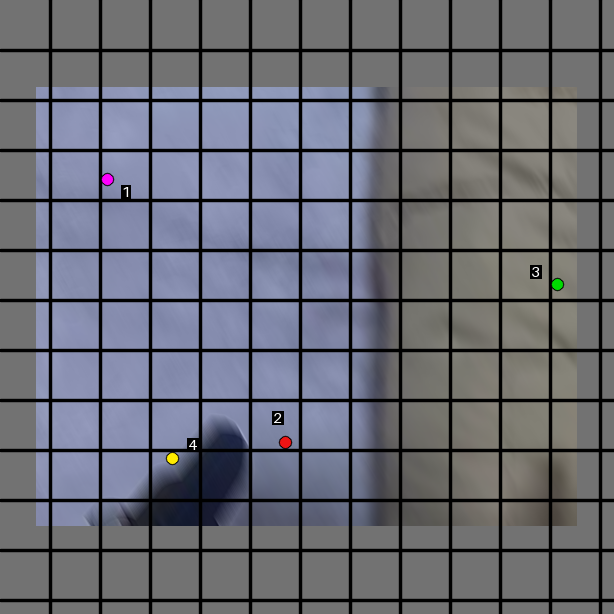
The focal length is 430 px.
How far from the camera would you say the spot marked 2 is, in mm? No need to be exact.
approximately 201 millimetres
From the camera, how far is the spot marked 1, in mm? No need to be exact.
approximately 217 millimetres
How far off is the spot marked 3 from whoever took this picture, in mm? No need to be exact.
approximately 149 millimetres
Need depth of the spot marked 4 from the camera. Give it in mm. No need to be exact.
approximately 191 millimetres
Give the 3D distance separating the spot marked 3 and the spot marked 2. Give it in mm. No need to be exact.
approximately 143 millimetres
